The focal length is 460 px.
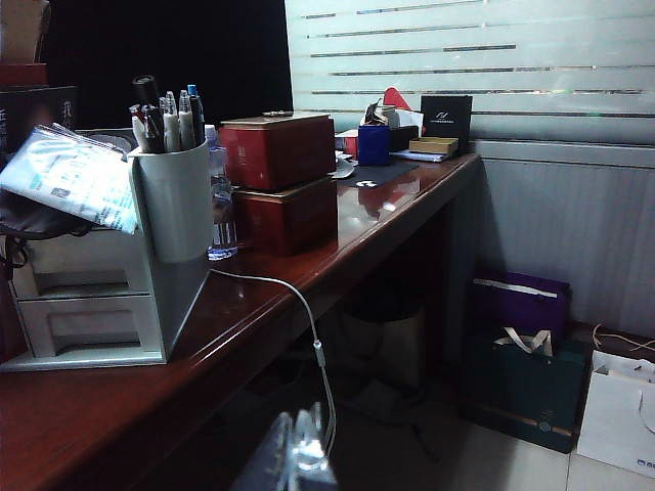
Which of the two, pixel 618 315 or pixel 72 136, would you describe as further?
pixel 618 315

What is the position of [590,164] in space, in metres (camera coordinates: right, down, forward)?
(0.639, -0.199, 1.165)

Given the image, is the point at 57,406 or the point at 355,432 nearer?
the point at 57,406

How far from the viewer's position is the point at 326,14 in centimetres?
147.6

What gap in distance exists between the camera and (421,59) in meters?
1.37

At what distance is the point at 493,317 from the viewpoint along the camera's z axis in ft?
4.22

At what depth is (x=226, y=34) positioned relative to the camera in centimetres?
95.9

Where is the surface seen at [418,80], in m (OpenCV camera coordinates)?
(0.251, -0.487, 1.386)

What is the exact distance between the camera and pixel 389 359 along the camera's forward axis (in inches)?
54.14

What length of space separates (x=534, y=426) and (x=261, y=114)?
3.428 ft

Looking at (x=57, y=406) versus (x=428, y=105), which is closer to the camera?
(x=57, y=406)

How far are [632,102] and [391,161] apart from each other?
0.60 m

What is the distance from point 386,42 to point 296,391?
1088 millimetres

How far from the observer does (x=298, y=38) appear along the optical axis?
1.56 metres

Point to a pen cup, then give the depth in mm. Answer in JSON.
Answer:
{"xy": [174, 199], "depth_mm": 383}

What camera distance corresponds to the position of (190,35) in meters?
0.89

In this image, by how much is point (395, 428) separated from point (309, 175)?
0.87 metres

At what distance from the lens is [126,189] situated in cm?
37.6

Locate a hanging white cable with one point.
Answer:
(319, 354)
